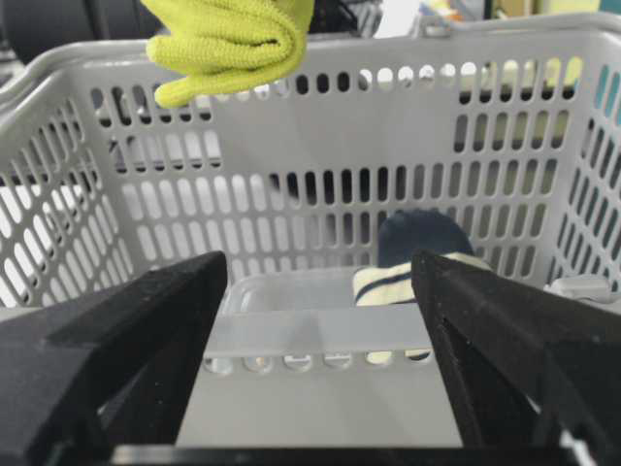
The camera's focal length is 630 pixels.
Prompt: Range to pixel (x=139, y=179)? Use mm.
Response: 509 millimetres

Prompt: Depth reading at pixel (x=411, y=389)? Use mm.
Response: 253 millimetres

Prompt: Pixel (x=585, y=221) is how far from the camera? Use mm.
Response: 454 millimetres

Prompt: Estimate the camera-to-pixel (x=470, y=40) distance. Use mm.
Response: 425 millimetres

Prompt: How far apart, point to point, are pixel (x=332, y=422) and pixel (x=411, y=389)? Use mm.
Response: 39 millimetres

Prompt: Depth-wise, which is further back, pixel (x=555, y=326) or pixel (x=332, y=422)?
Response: pixel (x=332, y=422)

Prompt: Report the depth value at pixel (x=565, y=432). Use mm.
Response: 79 millimetres

